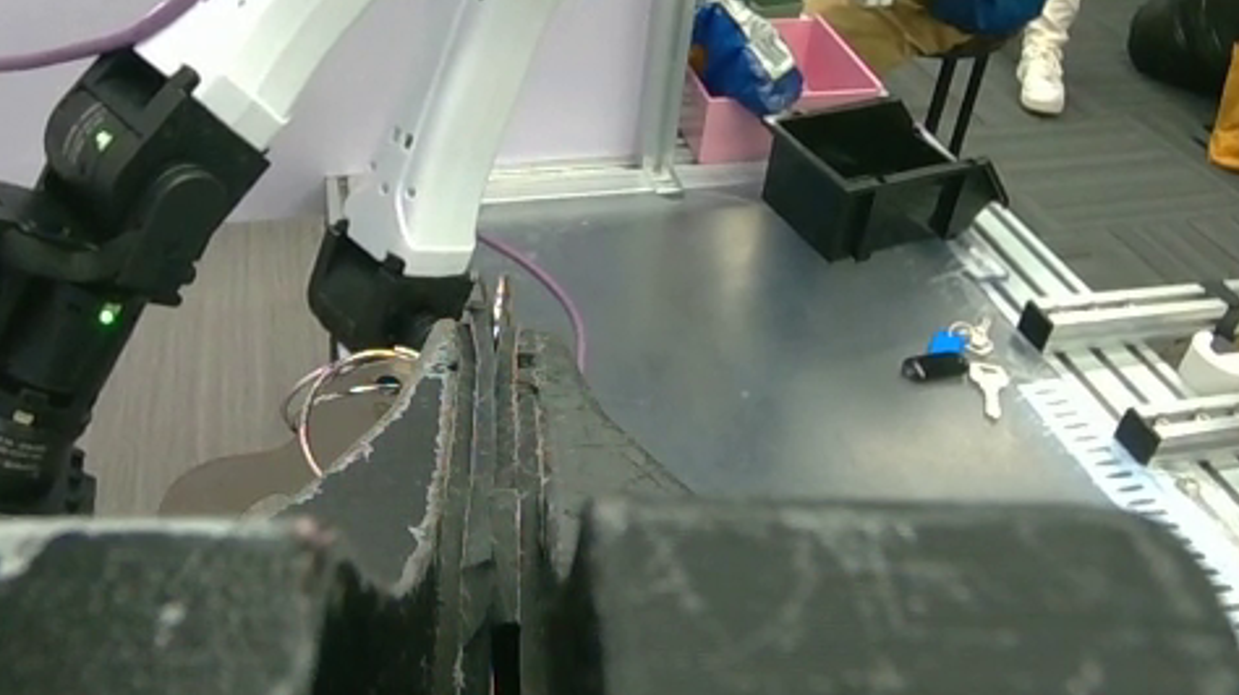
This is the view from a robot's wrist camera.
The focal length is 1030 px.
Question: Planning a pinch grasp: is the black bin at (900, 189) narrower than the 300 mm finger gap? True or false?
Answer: True.

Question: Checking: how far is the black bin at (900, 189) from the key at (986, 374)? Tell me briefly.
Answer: Close to 160 mm.

